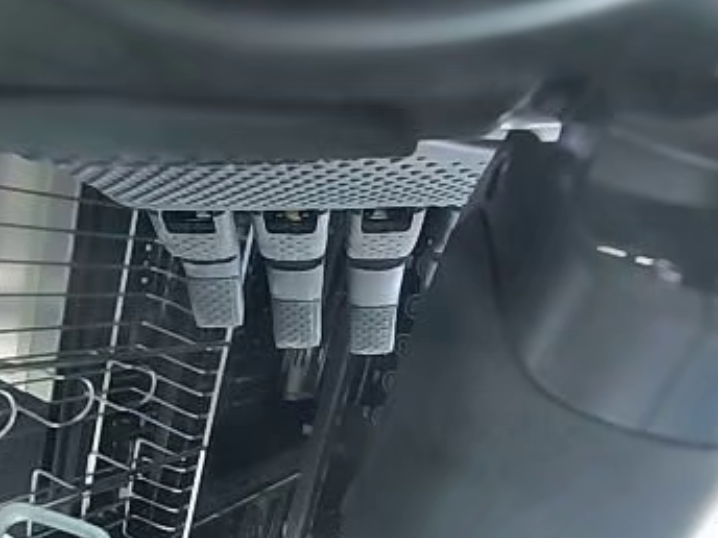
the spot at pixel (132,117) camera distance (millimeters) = 64
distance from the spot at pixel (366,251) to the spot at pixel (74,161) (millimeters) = 103
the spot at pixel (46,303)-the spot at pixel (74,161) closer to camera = spot at pixel (74,161)
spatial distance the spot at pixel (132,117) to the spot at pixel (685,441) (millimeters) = 65
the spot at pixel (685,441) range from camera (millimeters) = 65
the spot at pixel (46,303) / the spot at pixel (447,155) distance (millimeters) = 471
